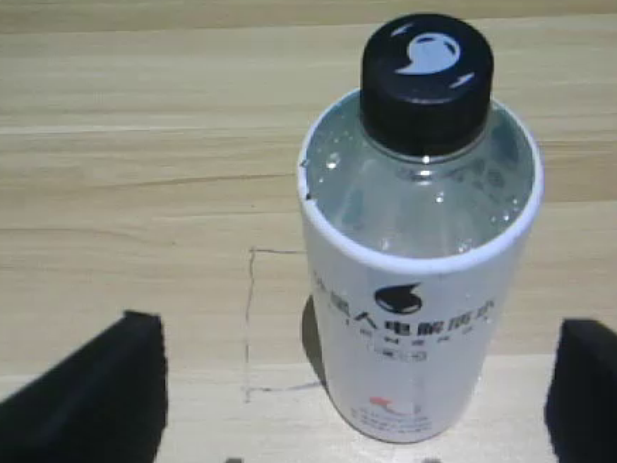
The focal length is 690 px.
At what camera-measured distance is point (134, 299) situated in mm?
338

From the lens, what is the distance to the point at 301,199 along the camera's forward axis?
0.179 meters

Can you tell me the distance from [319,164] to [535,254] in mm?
190

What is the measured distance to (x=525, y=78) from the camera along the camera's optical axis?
1.295 feet

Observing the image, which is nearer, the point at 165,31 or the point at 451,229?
the point at 451,229

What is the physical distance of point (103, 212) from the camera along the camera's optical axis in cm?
36.7

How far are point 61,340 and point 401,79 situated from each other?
0.790 ft

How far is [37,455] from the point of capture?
80 millimetres

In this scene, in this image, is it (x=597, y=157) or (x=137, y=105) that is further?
(x=137, y=105)

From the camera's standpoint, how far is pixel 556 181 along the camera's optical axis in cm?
35.4

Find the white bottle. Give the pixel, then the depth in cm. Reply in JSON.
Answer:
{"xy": [418, 254], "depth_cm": 16.5}

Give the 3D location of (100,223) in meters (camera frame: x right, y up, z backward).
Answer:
(-0.105, 0.004, -0.364)

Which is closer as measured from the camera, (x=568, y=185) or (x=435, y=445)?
(x=435, y=445)

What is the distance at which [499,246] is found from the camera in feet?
0.542

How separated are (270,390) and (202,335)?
4.2 cm

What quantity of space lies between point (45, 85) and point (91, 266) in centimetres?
13.3

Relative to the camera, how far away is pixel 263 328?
0.324 m

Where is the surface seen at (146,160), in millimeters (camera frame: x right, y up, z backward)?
(-87, 39, -384)
